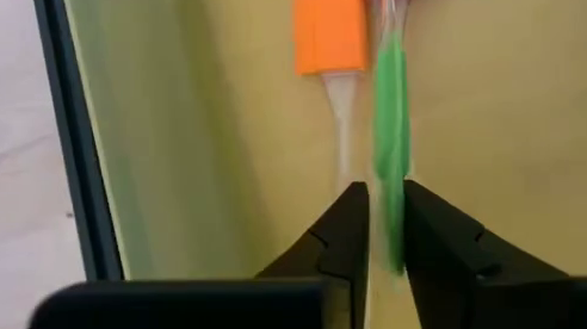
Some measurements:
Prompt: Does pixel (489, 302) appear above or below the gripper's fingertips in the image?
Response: below

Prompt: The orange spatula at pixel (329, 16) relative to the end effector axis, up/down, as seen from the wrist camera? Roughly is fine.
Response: up by 2 in

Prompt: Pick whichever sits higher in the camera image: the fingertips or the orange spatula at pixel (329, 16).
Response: the orange spatula at pixel (329, 16)

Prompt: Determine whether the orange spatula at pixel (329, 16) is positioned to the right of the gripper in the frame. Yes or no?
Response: no

